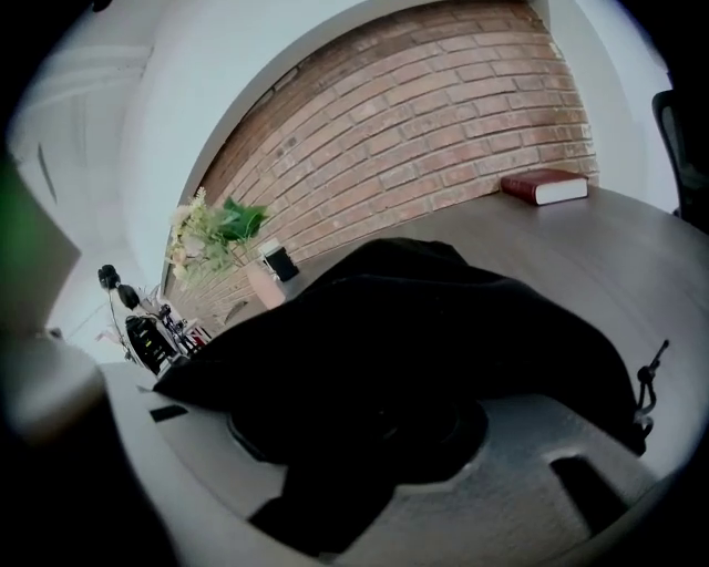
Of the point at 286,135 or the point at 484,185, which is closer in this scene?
the point at 484,185

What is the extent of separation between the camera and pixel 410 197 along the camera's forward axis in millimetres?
496

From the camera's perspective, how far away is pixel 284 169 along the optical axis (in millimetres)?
554

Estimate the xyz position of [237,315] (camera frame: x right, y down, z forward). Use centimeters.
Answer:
(-42.9, 13.5, 52.1)

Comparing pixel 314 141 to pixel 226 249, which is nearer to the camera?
pixel 226 249

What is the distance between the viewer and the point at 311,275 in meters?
0.499

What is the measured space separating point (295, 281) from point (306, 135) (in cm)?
51.6

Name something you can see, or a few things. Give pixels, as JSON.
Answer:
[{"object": "bag", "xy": [421, 320]}, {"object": "drawstring", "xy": [648, 371]}]

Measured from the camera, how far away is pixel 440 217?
1.386ft

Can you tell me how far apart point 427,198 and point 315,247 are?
47.8 centimetres

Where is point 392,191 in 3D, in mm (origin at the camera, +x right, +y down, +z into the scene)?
(119, -283, 502)

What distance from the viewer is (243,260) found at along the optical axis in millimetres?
363

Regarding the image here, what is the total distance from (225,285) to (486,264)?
59.71 inches

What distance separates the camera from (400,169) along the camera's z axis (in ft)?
1.508

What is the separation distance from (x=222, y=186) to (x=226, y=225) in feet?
2.140

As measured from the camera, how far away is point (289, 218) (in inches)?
26.12

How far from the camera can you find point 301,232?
26.86 inches

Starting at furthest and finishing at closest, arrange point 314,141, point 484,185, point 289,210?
point 289,210 → point 314,141 → point 484,185
